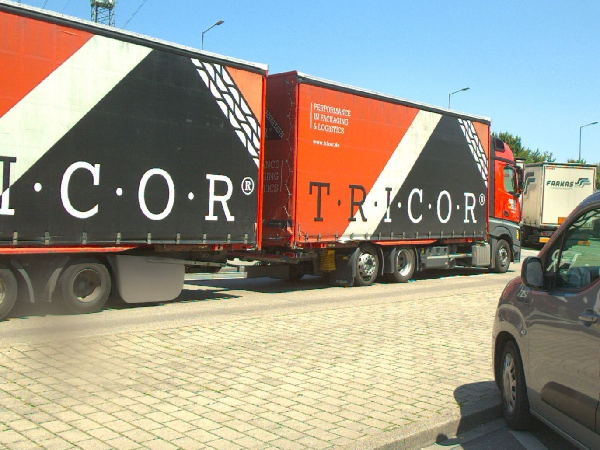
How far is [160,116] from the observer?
10976mm

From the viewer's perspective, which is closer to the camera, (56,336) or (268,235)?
(56,336)

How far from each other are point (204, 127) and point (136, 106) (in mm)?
1369

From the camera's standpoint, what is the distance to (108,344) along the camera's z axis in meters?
7.24

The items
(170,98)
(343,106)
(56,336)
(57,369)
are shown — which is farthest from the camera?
(343,106)

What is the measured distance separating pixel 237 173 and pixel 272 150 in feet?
4.19

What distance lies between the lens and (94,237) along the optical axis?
33.4ft

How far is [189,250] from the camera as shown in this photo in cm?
1157

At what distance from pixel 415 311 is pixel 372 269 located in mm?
5133

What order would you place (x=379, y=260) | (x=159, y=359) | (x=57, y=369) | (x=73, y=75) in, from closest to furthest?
(x=57, y=369) < (x=159, y=359) < (x=73, y=75) < (x=379, y=260)

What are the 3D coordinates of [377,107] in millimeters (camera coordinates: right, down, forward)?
(1650, -2407, 15070)

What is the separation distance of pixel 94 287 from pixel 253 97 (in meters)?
4.93

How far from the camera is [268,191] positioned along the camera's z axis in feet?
43.3

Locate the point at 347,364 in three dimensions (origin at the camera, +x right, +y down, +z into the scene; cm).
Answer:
(45, 126, 668)

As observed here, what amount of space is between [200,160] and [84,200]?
87.5 inches

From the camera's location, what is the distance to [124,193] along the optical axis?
10.5 metres

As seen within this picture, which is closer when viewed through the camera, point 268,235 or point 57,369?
point 57,369

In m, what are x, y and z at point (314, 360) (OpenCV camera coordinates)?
(0.14, 1.24, 6.82)

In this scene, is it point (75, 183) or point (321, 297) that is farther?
point (321, 297)

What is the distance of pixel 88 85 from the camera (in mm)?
10035

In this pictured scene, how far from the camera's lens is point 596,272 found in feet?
14.6

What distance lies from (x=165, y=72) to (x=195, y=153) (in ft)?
4.27

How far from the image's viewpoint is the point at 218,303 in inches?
458
